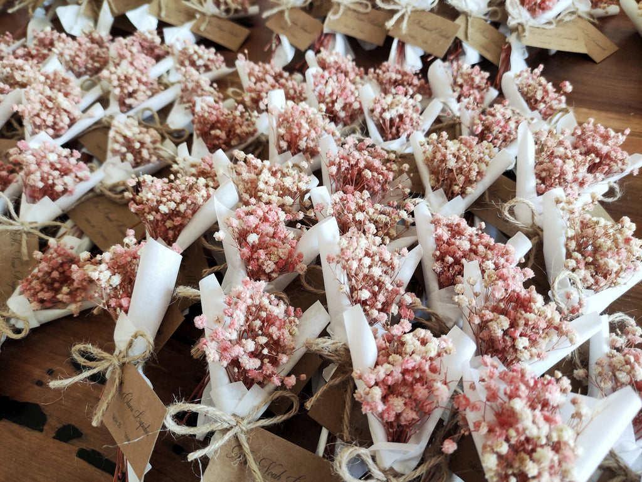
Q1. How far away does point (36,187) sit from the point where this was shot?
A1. 15.5 inches

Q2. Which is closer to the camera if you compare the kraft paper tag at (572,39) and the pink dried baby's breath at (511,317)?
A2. the pink dried baby's breath

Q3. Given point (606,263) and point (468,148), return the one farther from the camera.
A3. point (468,148)

